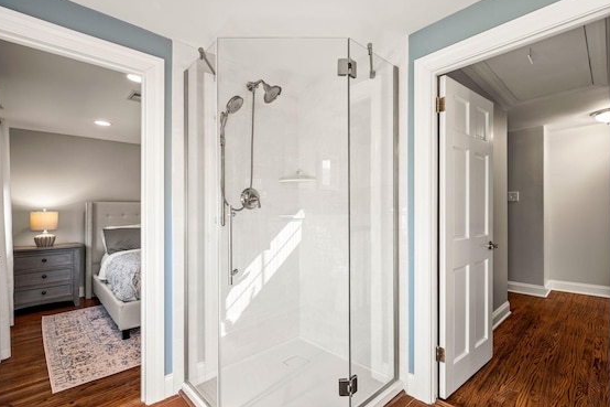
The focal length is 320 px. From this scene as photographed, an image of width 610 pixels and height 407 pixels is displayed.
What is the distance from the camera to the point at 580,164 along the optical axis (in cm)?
460

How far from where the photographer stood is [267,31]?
2.09 meters

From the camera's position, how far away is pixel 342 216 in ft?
6.56

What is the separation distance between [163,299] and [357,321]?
1236 millimetres

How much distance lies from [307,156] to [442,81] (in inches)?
38.3

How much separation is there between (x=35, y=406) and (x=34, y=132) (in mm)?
3774

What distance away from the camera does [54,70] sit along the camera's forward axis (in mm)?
2642

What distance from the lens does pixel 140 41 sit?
2010 millimetres

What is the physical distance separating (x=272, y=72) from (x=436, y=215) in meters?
1.35

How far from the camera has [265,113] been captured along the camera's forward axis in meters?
2.04

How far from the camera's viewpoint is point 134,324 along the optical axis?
120 inches

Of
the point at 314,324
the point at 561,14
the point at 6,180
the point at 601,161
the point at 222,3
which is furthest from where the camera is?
the point at 601,161

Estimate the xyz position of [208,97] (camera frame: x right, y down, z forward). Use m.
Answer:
(-0.58, -0.64, 1.95)

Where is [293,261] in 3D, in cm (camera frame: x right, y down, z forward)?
(-8, 40, 223)

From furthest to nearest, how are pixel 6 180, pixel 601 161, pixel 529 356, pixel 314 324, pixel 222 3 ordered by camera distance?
pixel 601 161
pixel 6 180
pixel 529 356
pixel 314 324
pixel 222 3

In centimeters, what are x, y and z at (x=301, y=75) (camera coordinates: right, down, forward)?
(-2, -79, 200)

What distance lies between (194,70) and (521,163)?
457 cm

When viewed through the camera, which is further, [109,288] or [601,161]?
[601,161]

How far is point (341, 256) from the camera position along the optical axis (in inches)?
79.7

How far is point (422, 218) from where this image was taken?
203 centimetres

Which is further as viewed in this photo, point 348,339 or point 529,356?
point 529,356

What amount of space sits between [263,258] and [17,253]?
3.60 meters

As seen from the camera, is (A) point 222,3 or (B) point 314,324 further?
(B) point 314,324
